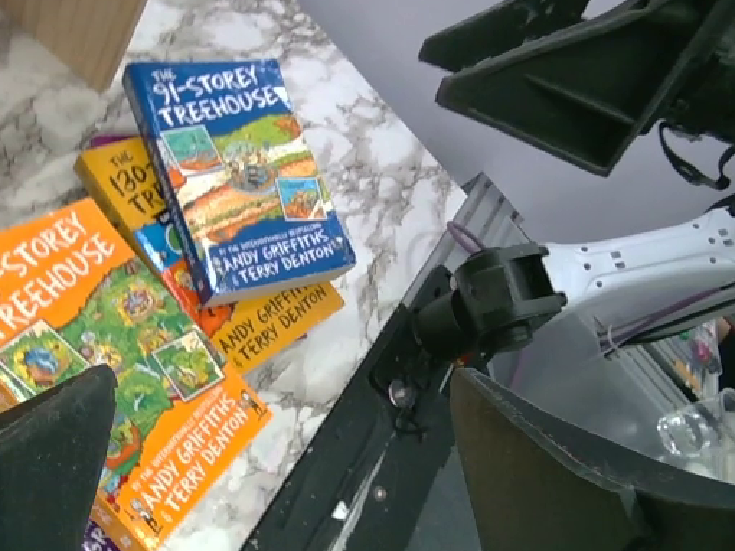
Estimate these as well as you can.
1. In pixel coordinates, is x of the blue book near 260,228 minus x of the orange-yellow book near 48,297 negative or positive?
positive
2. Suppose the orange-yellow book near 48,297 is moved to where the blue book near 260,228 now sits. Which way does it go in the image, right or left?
right
